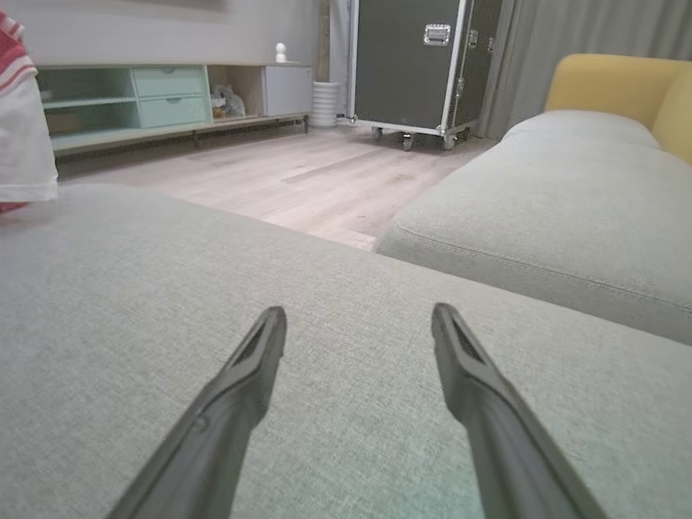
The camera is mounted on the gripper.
For my depth test, please say which of pixel (439, 295) and pixel (351, 457) is the farther object. Reply in plain English. My answer is pixel (439, 295).
For my depth test, please say which of pixel (602, 101) and pixel (27, 101) is the farther object. Reply in plain English. My answer is pixel (602, 101).
For my depth test, please say which of pixel (496, 346) and pixel (578, 80) is the farther object. Reply in plain English. My answer is pixel (578, 80).
In this picture, how far from the camera is pixel (355, 316)? Reply in plain English. Roughly 9.3 inches from the viewpoint.
What's the 3D distance pixel (355, 316) to pixel (27, 101)? Reply in plain English. 15.4 inches
